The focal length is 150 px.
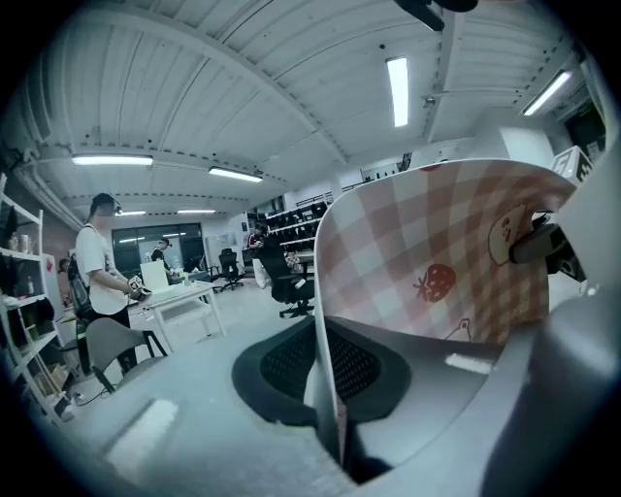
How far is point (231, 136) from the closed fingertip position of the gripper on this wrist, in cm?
283.4

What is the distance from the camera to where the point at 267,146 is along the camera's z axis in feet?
7.67

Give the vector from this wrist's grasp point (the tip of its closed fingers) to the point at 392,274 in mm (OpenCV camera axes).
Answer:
(84, -22, 49)

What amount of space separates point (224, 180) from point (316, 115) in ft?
8.48

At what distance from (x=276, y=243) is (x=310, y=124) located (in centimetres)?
185.1

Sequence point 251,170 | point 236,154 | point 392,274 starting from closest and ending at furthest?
point 392,274 → point 236,154 → point 251,170

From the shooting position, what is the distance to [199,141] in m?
1.66

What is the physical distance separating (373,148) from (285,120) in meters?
2.17

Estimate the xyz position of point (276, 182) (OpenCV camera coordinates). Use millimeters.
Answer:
(-1023, -1776, 3727)

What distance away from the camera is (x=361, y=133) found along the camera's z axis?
94.81 inches

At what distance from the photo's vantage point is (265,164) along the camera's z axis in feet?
9.64

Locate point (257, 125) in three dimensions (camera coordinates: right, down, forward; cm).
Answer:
(-85.9, -186.4, 178.9)

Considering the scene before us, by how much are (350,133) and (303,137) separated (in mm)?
934

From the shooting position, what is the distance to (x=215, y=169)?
2.03m

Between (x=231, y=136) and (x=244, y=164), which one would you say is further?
(x=244, y=164)

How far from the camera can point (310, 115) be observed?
1.82 meters

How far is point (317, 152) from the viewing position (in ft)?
9.48

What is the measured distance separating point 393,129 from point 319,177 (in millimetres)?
2003

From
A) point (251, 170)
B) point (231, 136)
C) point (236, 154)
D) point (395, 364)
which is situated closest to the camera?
point (395, 364)

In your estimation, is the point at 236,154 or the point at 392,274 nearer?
the point at 392,274

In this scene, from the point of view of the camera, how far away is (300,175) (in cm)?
377.8

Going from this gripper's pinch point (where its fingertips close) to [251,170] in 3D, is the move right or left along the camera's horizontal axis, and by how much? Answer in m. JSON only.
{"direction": "left", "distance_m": 1.426}

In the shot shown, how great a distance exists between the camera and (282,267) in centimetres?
176.4

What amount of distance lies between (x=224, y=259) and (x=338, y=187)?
3407 millimetres

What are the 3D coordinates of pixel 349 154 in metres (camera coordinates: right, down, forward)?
(0.863, -2.233, 3.151)

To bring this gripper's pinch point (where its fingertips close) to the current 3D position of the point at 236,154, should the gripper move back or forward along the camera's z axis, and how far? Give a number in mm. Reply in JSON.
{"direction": "forward", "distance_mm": 2213}

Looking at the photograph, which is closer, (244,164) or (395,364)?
(395,364)
